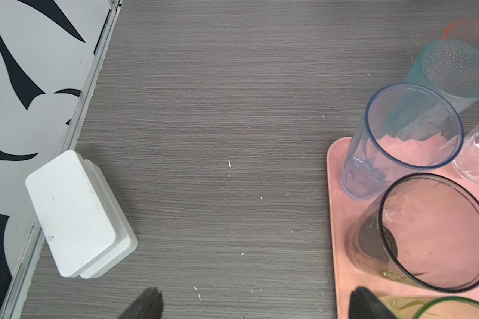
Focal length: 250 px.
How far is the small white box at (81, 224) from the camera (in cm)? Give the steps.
True size: about 14.8 cm
Endpoints: (49, 162), (106, 271)
Size in the image = sqrt((106 - 49)^2 + (271 - 162)^2) = 123 px
Distance from the camera = focal length * true size / size in the image = 250 * 14.8 / 123 = 30.1 cm
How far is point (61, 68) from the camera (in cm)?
44.6
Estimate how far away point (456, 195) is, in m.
0.205
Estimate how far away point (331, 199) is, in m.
0.342
